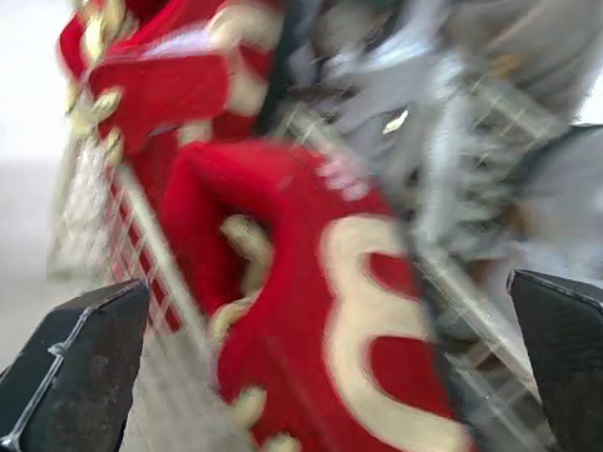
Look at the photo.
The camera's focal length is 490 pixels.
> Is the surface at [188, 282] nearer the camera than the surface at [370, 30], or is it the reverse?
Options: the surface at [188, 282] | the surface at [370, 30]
the surface at [188, 282]
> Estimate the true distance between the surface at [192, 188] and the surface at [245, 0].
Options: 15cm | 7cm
7cm
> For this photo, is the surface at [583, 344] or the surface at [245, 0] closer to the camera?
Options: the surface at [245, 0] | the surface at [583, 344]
the surface at [583, 344]
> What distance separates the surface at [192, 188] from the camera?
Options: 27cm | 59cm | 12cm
12cm
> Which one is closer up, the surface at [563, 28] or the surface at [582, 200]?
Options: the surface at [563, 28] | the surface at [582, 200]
the surface at [582, 200]
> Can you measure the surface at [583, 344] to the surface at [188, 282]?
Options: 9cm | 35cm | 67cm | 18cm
9cm
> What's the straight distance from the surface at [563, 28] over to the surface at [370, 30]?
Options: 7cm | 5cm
7cm
